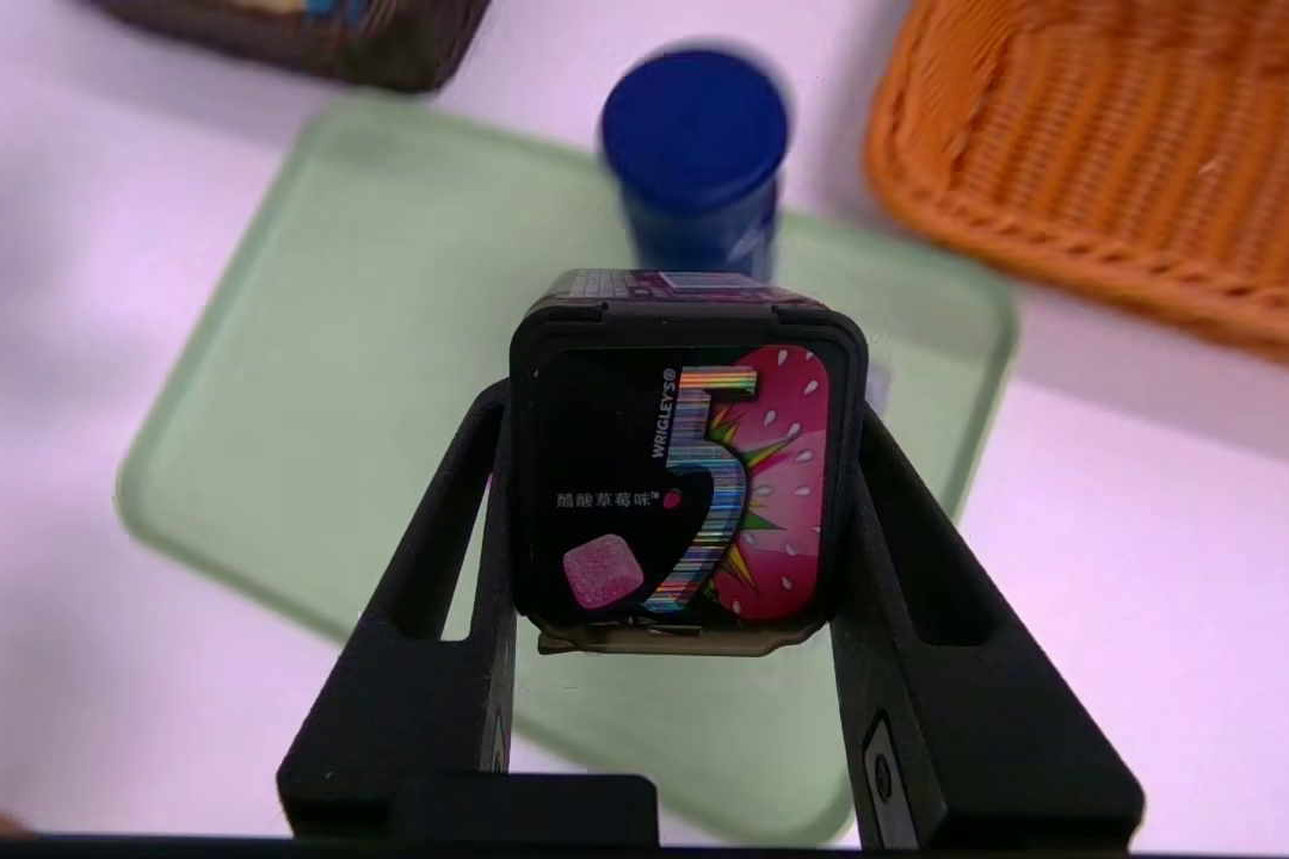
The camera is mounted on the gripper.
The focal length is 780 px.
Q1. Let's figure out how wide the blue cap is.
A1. 46 mm.

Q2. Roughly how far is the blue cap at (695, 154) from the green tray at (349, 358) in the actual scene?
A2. 256 mm.

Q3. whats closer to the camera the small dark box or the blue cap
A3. The small dark box.

